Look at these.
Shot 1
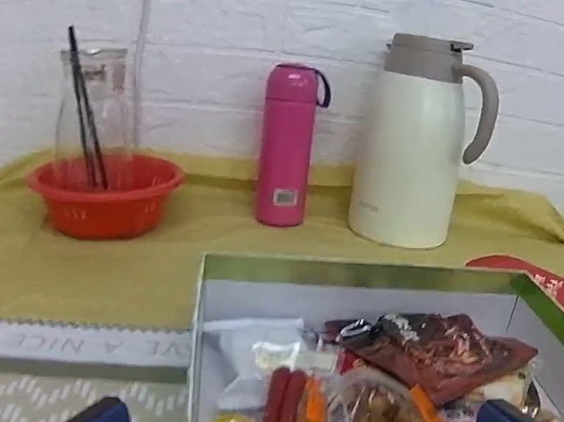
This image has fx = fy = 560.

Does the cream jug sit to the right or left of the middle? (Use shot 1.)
right
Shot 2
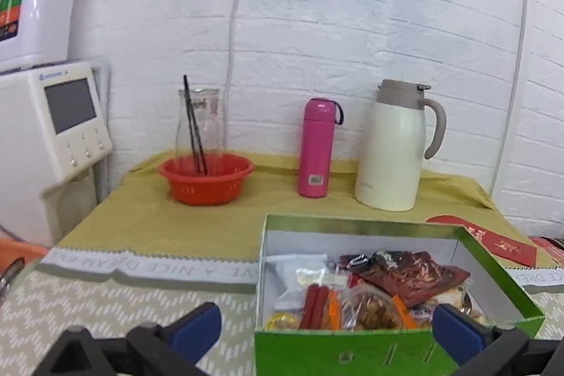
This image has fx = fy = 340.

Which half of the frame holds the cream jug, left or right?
right
